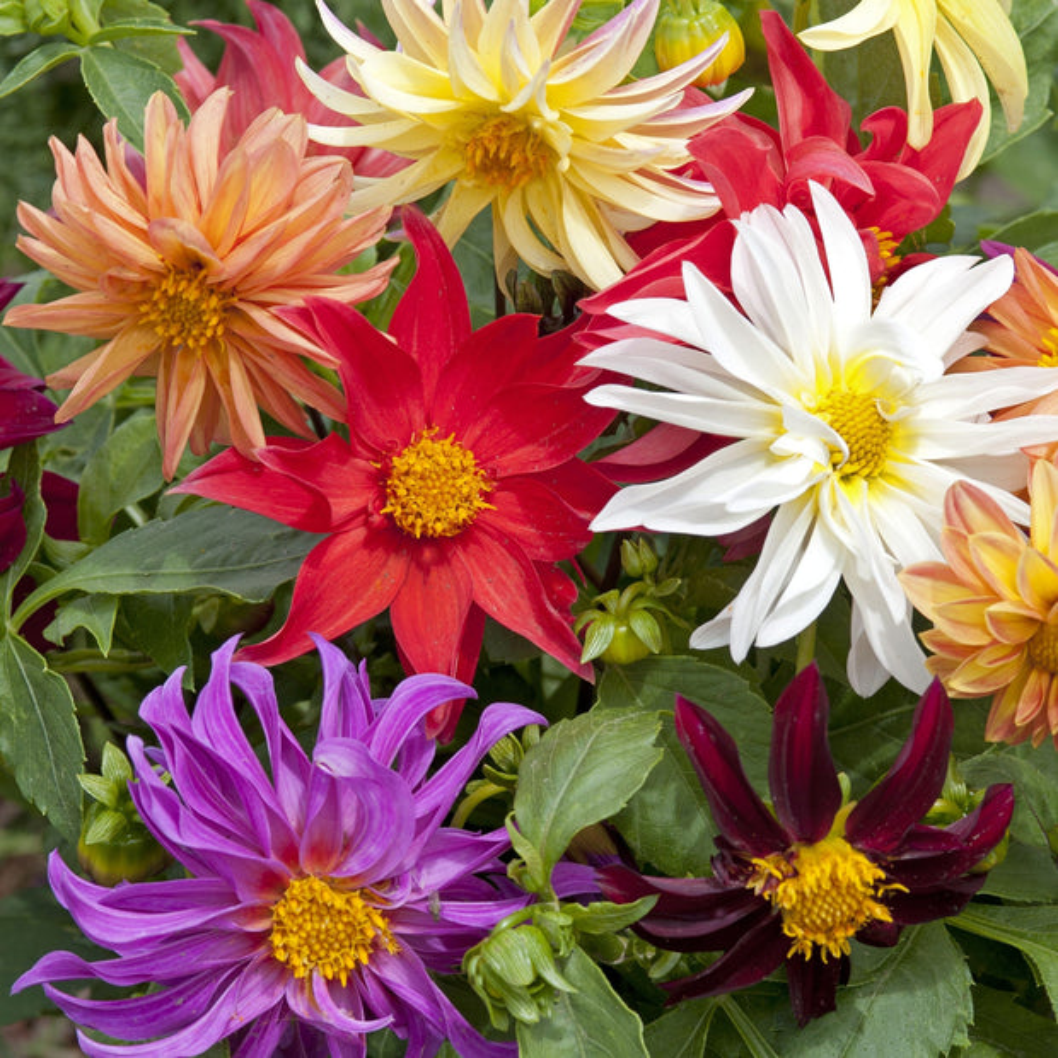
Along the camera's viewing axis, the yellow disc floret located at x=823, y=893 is 15.0 in out.
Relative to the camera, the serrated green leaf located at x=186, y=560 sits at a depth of 16.7 in.
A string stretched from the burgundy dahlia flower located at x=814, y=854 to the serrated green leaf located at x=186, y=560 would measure 5.3 in.
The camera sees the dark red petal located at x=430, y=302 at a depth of 16.2 in.
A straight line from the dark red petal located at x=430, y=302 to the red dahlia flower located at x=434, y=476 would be 1.3 in long.
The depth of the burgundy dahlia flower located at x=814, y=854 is 15.1 in.
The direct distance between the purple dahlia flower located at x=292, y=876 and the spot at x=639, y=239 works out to 5.5 in.
